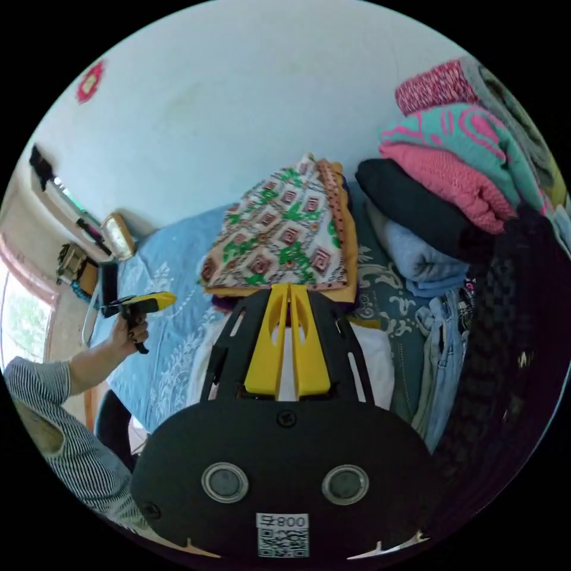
**Question:** which is nearer, the spot at [387, 286] or the spot at [187, 369]
**Answer:** the spot at [387, 286]

**Question:** Give the depth of the spot at [351, 232] relative to the camera.
**Answer:** 32.9 cm

**Question:** Give the range difference of the spot at [188, 275] relative to the spot at [231, 219].
**Answer:** 16.9 cm

**Question:** I want to know how far the spot at [430, 256] is from the camera.
**Answer:** 24.9 cm

